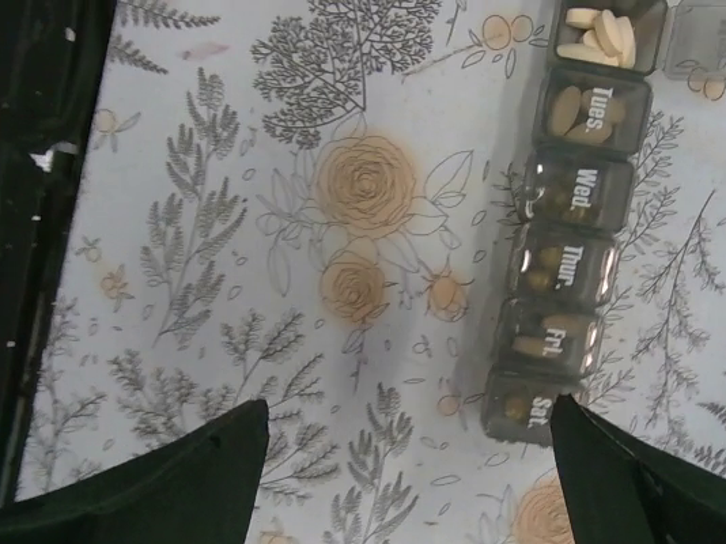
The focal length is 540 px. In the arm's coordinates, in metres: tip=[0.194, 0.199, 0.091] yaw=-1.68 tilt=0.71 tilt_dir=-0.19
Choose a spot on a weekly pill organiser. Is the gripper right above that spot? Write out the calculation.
Weekly pill organiser: pixel (607, 46)
Spot straight below the gripper: (396, 346)
Gap right in the picture ≈ 0.078 m
Gap up in the picture ≈ 0.115 m
Picture right, in the arm's axes = (cos(yaw), sin(yaw)) = (cos(-1.68), sin(-1.68)) = (-0.109, -0.994)
Picture up, in the arm's axes = (-sin(yaw), cos(yaw)) = (0.994, -0.109)
Move = gap right × picture right + gap up × picture up = 0.078 × (-0.109, -0.994) + 0.115 × (0.994, -0.109) = (0.106, -0.090) m
Target = tip + move = (0.194, 0.199) + (0.106, -0.090) = (0.300, 0.109) m
Length of the move = √(0.106² + (-0.090)²) = 0.139 m
Lined up (within 0.02 m)? 0.139 ≥ 0.02, so no
